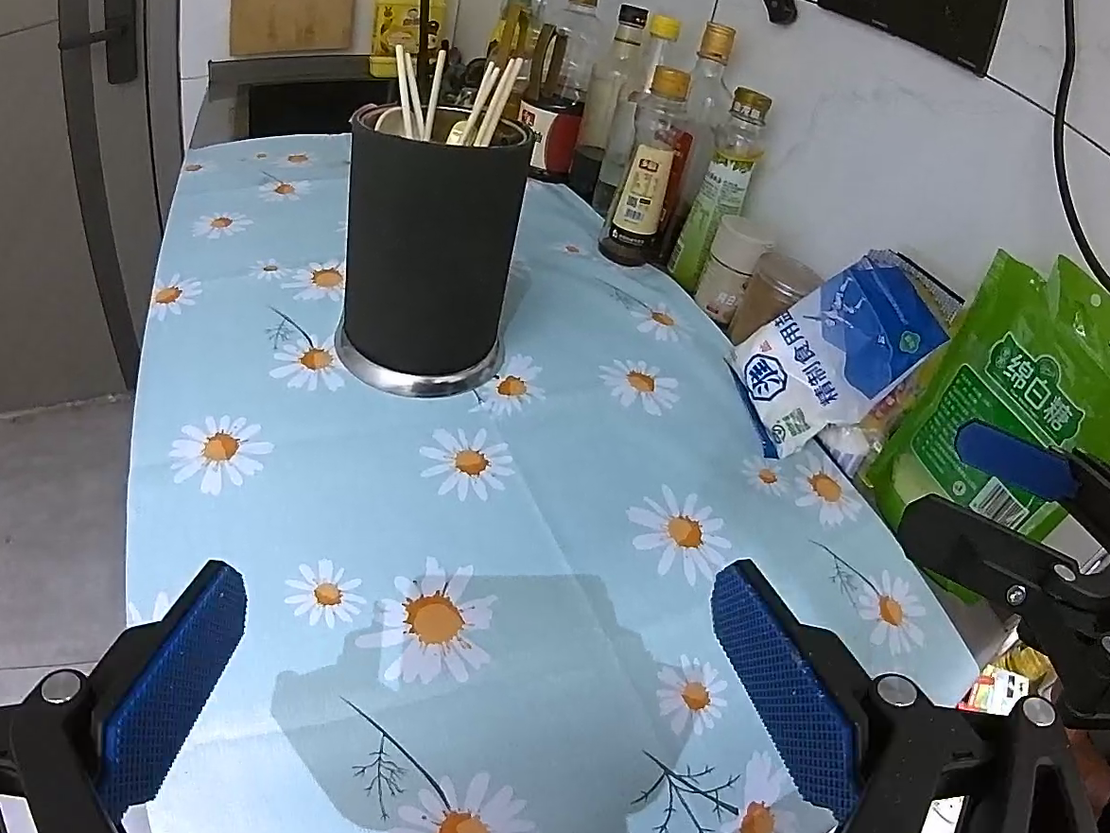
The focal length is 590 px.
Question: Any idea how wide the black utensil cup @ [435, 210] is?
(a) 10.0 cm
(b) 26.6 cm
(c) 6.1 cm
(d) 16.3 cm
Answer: a

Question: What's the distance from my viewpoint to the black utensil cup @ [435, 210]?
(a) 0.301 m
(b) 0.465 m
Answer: a

